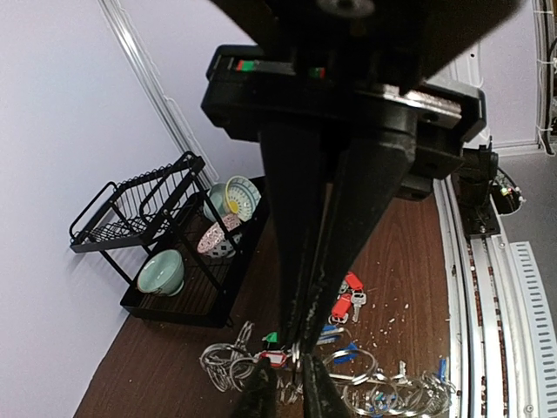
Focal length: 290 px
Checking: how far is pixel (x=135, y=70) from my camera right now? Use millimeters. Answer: 718 mm
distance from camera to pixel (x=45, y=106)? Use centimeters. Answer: 48 cm
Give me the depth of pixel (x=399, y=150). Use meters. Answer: 0.08 m
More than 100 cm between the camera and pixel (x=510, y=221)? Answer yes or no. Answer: no
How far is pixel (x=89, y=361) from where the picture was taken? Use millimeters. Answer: 515 mm
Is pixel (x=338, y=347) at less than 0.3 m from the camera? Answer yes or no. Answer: no
